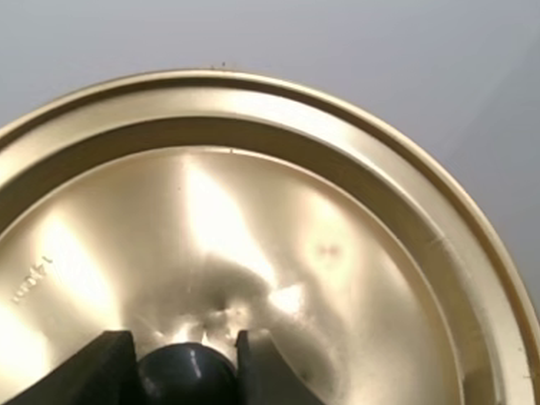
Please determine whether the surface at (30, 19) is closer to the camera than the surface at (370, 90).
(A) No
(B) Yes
(B)
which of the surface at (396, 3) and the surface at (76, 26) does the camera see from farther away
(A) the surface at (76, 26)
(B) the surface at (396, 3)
(B)
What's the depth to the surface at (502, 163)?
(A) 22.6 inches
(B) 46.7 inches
(A)
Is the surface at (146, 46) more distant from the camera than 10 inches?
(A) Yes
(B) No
(A)
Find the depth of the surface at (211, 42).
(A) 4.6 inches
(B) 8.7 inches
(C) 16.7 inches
(C)
